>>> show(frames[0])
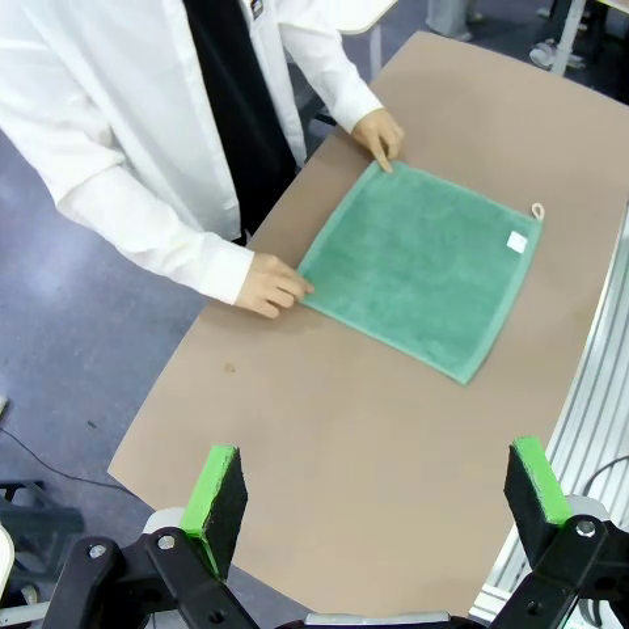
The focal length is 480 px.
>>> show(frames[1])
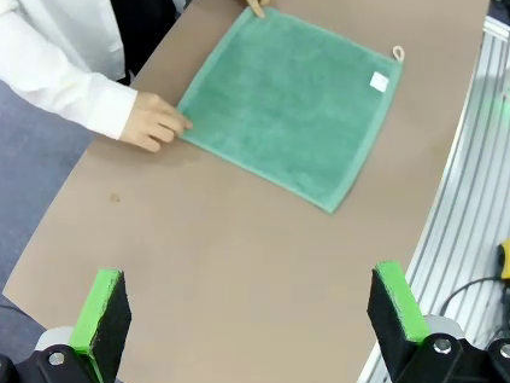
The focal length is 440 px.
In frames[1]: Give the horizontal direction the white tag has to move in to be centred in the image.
Left.
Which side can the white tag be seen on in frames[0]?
Right.
